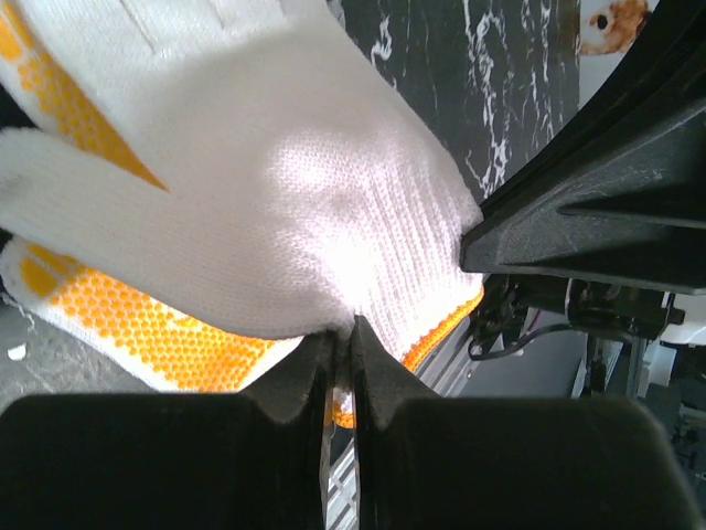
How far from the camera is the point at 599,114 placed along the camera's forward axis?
0.134m

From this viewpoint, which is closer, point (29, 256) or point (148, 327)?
point (29, 256)

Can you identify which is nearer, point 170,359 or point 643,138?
point 643,138

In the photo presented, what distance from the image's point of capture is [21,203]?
0.120 m

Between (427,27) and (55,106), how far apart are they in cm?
24.0

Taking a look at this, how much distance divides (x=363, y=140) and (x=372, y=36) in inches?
5.74

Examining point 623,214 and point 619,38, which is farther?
point 619,38

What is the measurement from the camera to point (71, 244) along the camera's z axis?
0.118 metres

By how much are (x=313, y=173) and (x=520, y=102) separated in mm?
371

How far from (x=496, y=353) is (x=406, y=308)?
35.4 centimetres

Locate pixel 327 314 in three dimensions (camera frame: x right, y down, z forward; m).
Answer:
(-0.005, 0.013, 0.122)

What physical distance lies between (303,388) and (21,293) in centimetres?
11.8

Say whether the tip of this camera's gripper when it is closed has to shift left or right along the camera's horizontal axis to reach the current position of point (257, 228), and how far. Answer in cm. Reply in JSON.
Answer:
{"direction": "left", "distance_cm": 2.4}

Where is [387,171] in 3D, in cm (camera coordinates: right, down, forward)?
(1.4, -3.1, 14.0)

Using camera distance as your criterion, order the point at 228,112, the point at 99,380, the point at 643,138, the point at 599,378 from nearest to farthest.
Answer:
1. the point at 643,138
2. the point at 228,112
3. the point at 99,380
4. the point at 599,378

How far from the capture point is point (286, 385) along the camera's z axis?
0.084 meters

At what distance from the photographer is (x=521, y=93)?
42.2 centimetres

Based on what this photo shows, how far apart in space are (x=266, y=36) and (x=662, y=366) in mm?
1448

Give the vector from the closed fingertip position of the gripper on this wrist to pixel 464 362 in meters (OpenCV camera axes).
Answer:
(0.121, 0.075, 0.284)

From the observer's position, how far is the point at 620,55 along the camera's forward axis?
1.851ft

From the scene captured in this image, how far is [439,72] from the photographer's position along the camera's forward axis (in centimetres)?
30.9

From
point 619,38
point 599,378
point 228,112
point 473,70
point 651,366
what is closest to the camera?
point 228,112

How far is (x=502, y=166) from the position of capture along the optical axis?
0.419 metres

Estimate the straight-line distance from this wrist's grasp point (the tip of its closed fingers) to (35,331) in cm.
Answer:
10.8

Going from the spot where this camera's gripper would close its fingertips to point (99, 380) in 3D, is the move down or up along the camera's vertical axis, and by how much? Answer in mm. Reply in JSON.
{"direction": "down", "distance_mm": 26}

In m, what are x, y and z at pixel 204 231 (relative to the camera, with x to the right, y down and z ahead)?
(-0.039, -0.011, 0.121)

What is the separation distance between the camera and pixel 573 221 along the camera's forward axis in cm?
14.0
